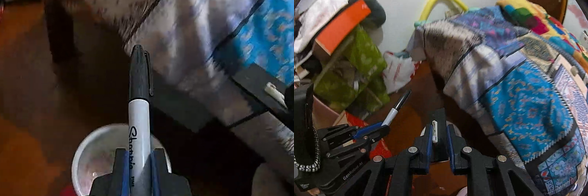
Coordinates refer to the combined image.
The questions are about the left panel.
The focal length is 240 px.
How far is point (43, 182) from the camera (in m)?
0.53
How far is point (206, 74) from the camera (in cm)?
32.5
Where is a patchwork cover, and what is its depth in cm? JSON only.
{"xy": [277, 8], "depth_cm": 28.8}
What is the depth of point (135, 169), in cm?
11.0
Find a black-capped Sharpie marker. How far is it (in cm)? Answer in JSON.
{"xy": [140, 113], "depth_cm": 12.8}
